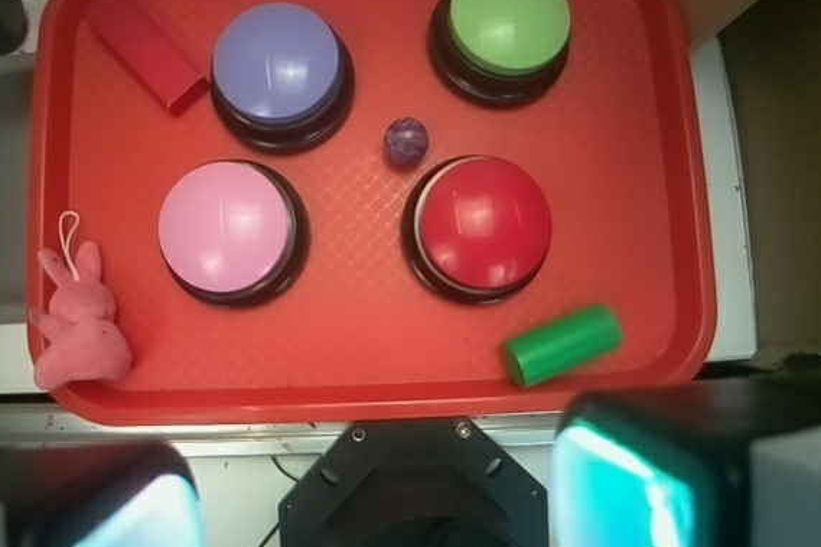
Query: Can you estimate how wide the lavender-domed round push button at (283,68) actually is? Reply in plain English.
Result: The true width of the lavender-domed round push button at (283,68) is 78 millimeters.
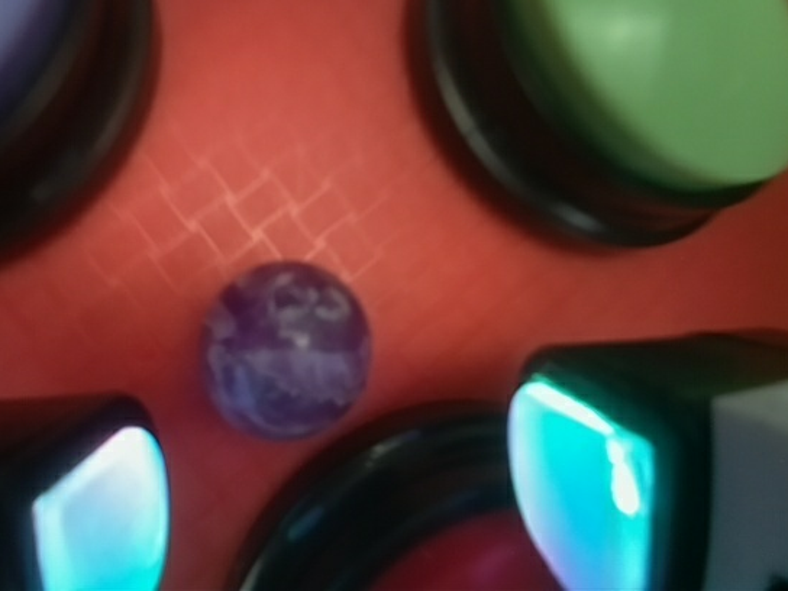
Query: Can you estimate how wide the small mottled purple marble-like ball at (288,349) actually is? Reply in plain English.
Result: The true width of the small mottled purple marble-like ball at (288,349) is 23 millimeters.
